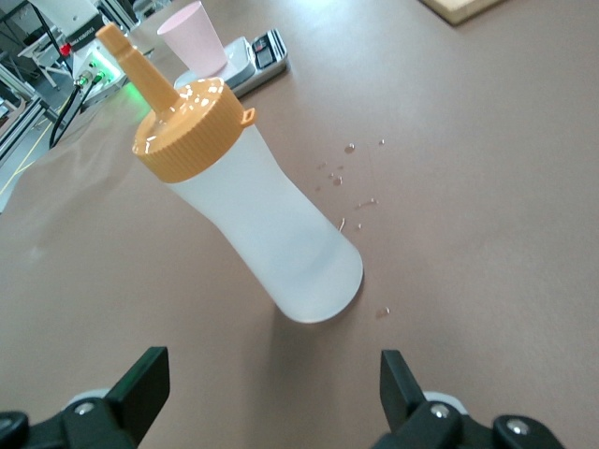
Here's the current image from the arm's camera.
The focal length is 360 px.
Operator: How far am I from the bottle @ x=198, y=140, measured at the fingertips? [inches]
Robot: About 4.0 inches.
